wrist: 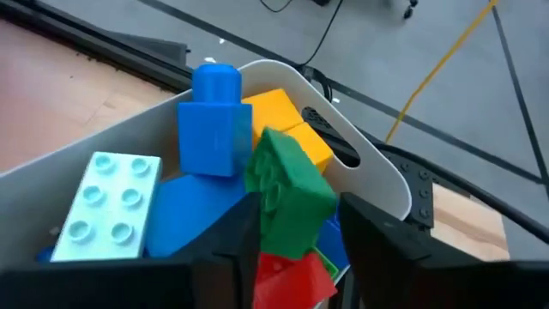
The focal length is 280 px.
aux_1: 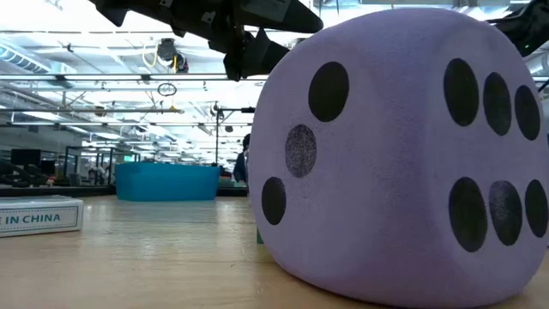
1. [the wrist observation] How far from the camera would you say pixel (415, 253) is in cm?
approximately 6.0cm
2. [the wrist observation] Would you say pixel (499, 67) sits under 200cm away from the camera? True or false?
false
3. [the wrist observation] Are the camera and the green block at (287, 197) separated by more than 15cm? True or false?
false
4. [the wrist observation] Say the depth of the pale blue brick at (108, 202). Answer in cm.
approximately 12.3cm
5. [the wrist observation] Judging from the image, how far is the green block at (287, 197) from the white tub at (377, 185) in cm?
approximately 11.1cm
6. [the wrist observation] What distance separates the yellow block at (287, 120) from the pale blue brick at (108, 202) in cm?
approximately 11.6cm
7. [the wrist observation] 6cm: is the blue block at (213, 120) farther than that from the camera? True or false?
true
